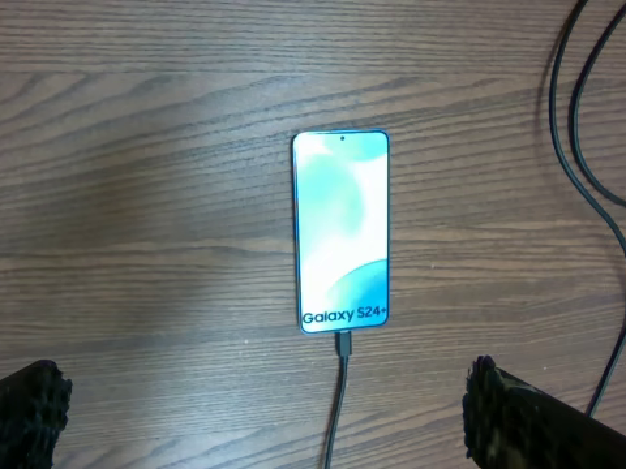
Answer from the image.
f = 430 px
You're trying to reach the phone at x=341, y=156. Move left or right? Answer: My answer: right.
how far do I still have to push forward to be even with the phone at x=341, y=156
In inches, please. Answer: Close to 9.5 in.
